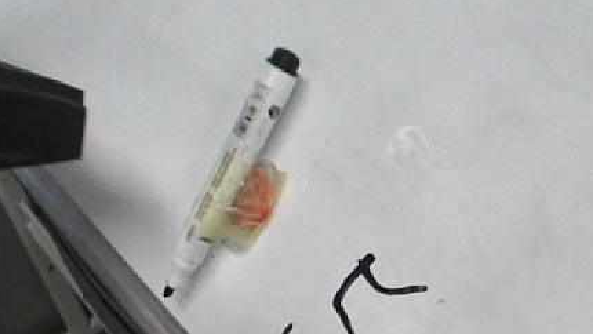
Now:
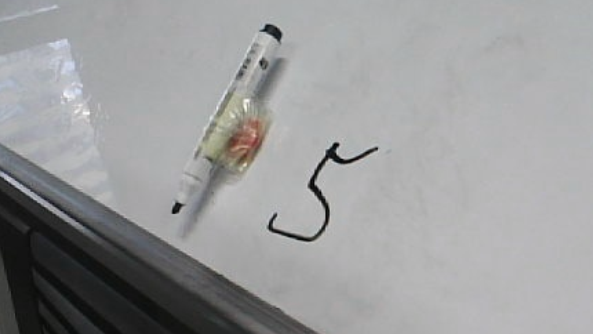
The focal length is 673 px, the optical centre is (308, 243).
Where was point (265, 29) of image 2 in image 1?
[275, 59]
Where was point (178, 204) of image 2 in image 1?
[170, 289]
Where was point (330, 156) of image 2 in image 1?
[362, 272]
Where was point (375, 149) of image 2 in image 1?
[423, 289]
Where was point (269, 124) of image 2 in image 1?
[283, 187]
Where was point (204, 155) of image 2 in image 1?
[199, 236]
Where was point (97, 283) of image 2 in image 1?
hidden
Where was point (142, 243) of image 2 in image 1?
[131, 292]
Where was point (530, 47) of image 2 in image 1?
out of view
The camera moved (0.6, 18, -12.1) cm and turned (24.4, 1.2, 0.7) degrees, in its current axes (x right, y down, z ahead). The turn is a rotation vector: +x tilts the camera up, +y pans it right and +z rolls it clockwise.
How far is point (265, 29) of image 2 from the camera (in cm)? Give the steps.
Match in image 1: (275, 59)
Lens distortion: small
With the camera's turn undone = (275, 59) rotated by (-24.4, -1.2, -0.7) degrees = (261, 351)
Parallax in y = 351 - 29 = 322 px
Pixels from centre = 351 - 243 = 108 px
Depth = (focal length × move down - pixels from centre × move ahead) / parallax = (673 × 18 - 108 × (-12.1)) / 322 = (12114 - (-1306.8)) / 322 = 13420.8 / 322 = 41.7 cm
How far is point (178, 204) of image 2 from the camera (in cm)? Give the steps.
Match in image 1: (170, 289)
Lens distortion: small
With the camera's turn undone = (170, 289) rotated by (-24.4, -1.2, -0.7) degrees = (138, 609)
Parallax in y = 609 - 204 = 405 px
Pixels from centre = 609 - 243 = 366 px
Depth = (focal length × move down - pixels from centre × move ahead) / parallax = (673 × 18 - 366 × (-12.1)) / 405 = (12114 - (-4428.6)) / 405 = 16542.6 / 405 = 40.8 cm
